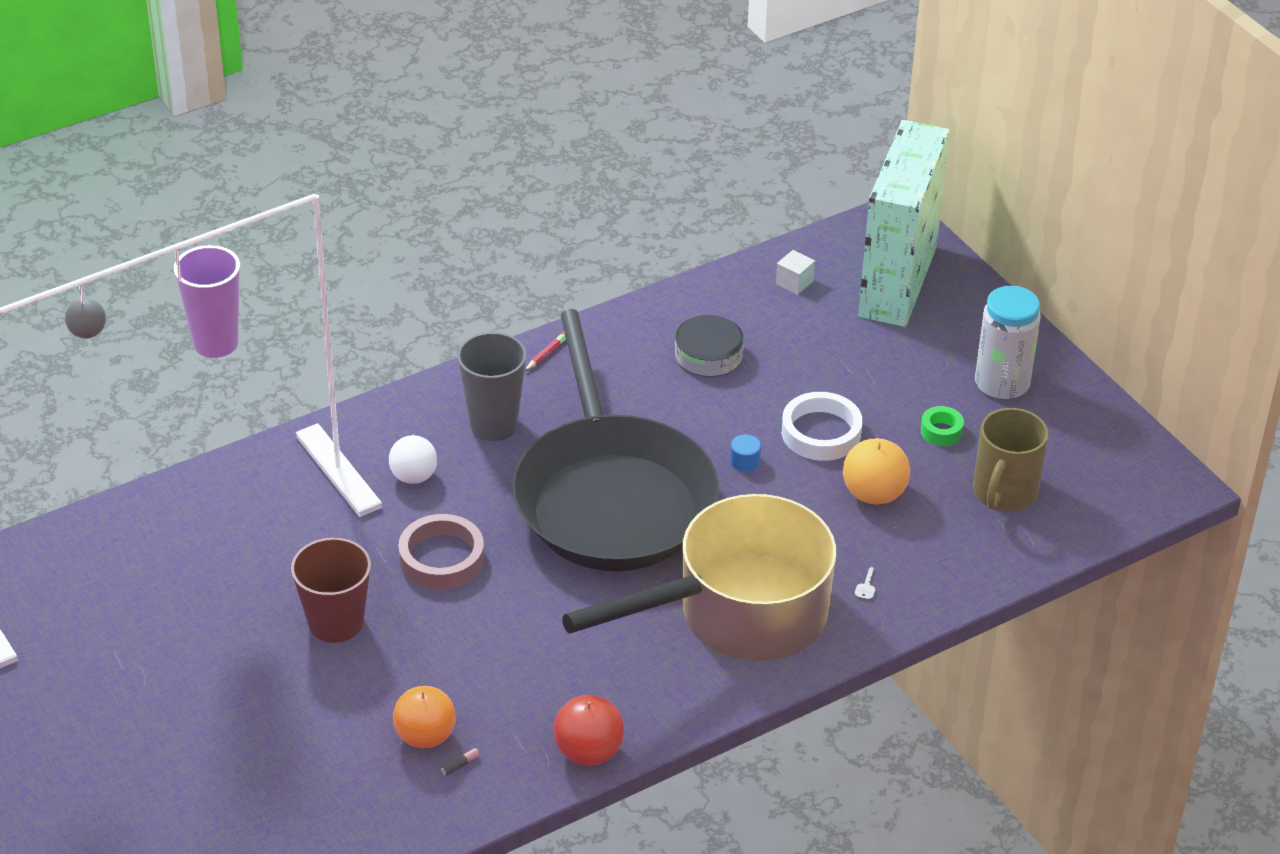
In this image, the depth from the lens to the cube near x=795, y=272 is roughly 3.43 m.
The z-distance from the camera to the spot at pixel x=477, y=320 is 4.78 m.
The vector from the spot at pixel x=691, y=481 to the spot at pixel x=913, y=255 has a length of 0.42 m.
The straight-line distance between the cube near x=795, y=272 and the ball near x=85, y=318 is 0.99 m.
